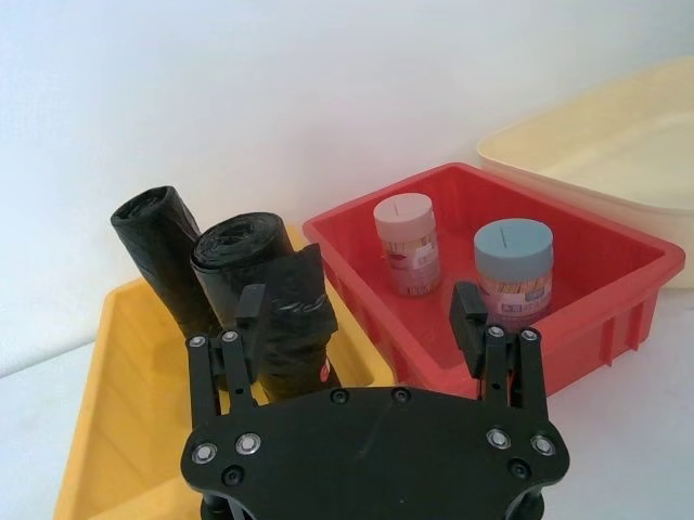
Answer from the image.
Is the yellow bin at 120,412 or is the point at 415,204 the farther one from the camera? The point at 415,204
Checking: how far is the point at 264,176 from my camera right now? 43 cm
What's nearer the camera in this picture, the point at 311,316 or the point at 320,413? The point at 320,413
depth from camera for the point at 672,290 36 cm
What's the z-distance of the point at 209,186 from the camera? 42 cm
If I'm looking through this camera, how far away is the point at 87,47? 33 cm
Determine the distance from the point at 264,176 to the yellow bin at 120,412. 24 cm
